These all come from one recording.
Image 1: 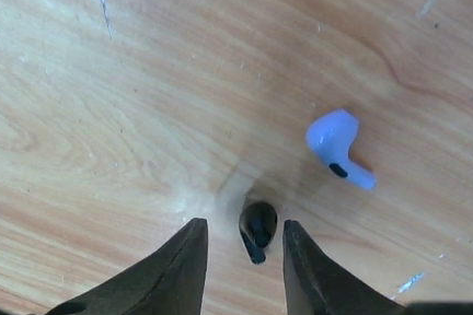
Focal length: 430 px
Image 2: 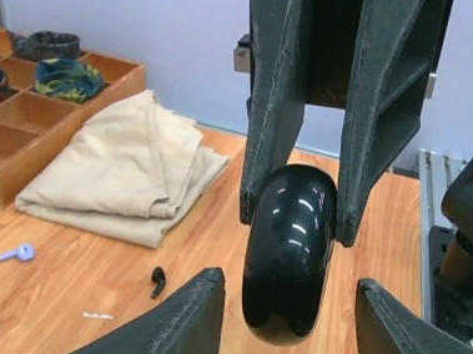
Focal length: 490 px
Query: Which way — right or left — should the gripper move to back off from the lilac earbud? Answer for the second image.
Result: right
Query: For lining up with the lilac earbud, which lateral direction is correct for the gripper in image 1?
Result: right
